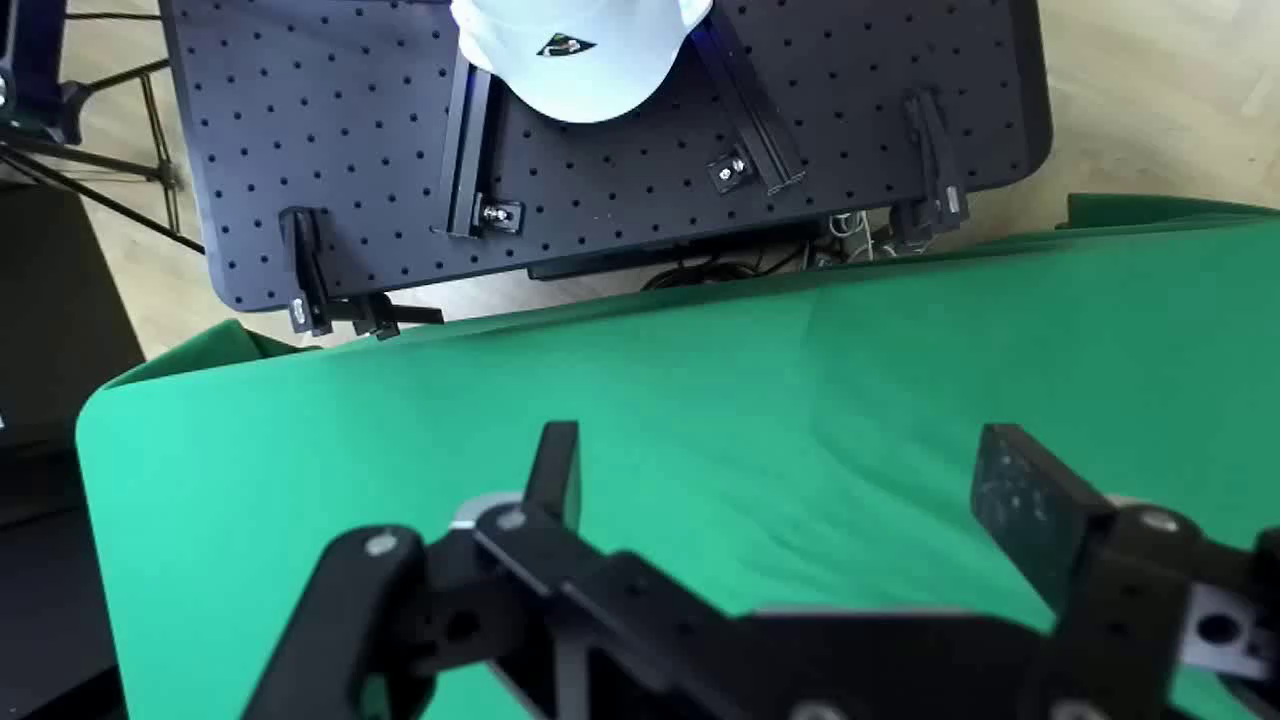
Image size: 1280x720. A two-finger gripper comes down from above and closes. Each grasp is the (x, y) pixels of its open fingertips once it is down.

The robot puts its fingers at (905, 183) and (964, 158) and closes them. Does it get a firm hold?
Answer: Yes

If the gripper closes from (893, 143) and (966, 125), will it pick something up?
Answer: Yes

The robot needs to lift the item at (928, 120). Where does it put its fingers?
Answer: [[905, 167], [961, 153]]

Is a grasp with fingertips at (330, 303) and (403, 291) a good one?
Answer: No

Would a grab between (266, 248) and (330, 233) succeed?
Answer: Yes

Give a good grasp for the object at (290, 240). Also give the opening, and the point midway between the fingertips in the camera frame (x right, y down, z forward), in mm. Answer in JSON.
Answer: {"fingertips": [[277, 283], [342, 262]], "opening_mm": 59, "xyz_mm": [-276, -74, 605]}

